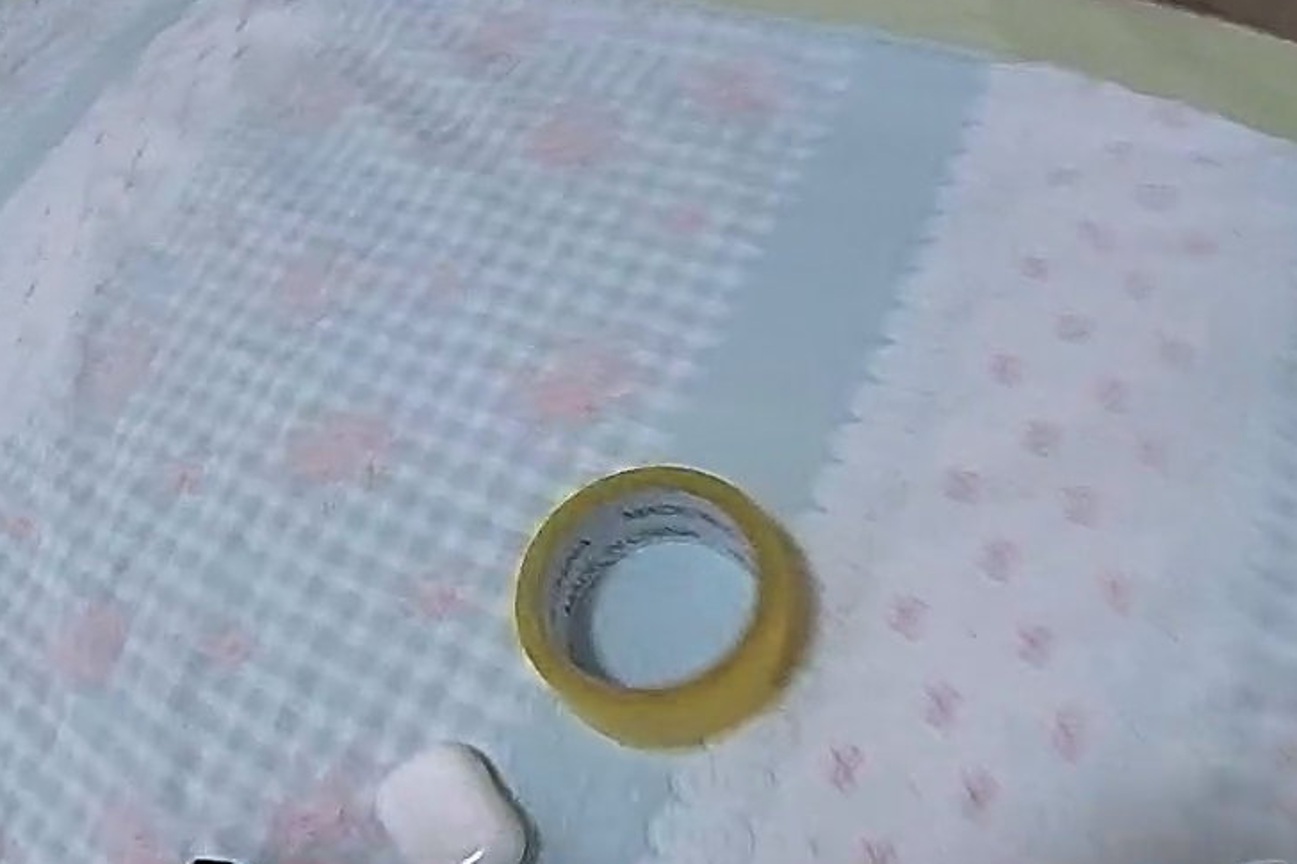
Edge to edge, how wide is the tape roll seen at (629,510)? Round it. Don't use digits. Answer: ten centimetres
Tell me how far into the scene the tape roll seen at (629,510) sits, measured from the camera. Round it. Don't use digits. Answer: forty centimetres
